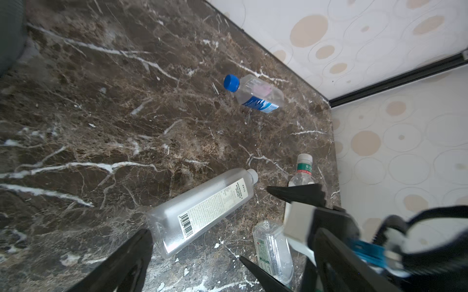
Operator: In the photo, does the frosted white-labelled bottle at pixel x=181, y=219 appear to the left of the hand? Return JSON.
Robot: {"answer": true}
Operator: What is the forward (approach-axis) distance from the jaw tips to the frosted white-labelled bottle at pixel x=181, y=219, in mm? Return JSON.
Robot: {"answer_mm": 92}
